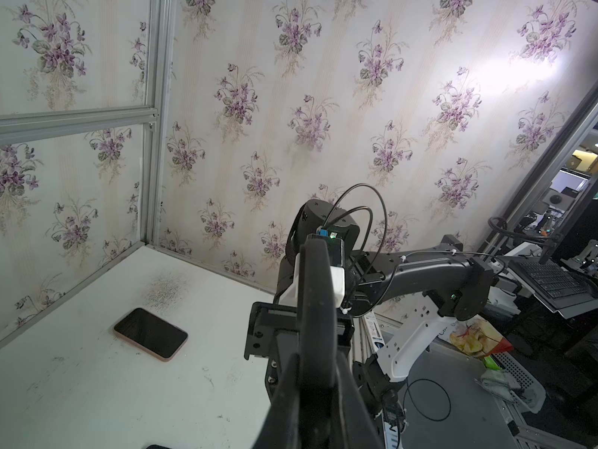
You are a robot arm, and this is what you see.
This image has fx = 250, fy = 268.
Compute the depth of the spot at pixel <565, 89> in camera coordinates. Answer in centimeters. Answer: approx. 55.4 cm
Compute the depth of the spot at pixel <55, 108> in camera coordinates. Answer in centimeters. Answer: approx. 52.6 cm
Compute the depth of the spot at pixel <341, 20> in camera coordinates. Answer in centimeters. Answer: approx. 60.0 cm
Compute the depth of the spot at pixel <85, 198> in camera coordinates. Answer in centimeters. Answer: approx. 66.0 cm
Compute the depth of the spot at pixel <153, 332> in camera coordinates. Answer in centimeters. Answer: approx. 62.2 cm
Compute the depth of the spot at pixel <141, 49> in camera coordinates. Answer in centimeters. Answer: approx. 64.7 cm
